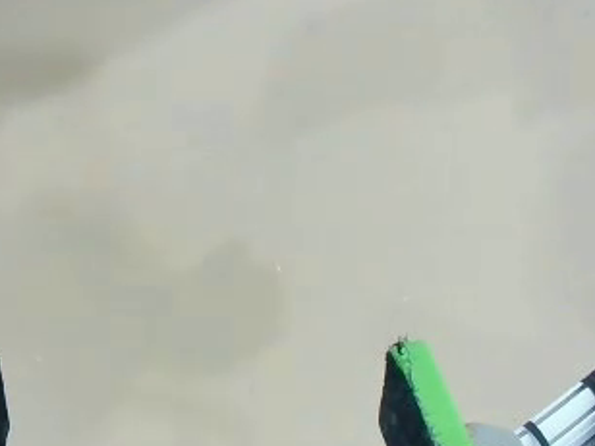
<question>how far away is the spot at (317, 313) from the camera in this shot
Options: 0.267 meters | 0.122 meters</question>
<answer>0.267 meters</answer>
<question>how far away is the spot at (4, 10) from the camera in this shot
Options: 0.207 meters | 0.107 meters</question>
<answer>0.207 meters</answer>
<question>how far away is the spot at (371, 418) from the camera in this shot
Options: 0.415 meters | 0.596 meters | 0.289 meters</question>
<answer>0.289 meters</answer>
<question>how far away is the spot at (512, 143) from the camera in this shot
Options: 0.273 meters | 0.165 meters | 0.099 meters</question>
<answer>0.273 meters</answer>
